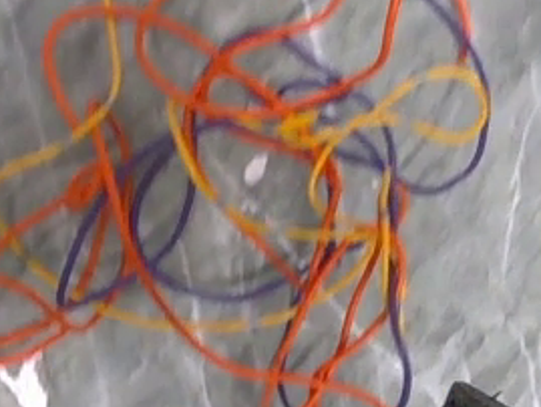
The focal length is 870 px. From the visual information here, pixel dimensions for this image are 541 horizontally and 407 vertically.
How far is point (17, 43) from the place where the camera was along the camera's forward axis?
204 mm

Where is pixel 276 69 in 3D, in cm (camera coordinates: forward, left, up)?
(23.6, -0.1, 3.5)

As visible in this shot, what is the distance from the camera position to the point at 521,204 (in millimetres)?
278

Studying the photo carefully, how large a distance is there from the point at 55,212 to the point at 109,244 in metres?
0.02

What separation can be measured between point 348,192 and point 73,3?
3.59 inches

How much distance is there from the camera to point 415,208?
26.0 cm

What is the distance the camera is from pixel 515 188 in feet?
0.91

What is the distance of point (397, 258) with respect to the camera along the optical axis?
0.26 meters

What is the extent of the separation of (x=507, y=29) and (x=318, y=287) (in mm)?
97

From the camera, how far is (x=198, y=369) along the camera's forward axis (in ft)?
0.76

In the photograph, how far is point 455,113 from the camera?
0.26m

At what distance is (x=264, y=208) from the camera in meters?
0.24

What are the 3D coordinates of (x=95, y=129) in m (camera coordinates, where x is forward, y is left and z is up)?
(0.215, 0.043, 0.018)

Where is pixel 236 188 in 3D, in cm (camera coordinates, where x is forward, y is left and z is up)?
(23.3, 0.9, 0.4)

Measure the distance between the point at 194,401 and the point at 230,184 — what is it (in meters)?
0.06

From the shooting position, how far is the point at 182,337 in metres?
0.23
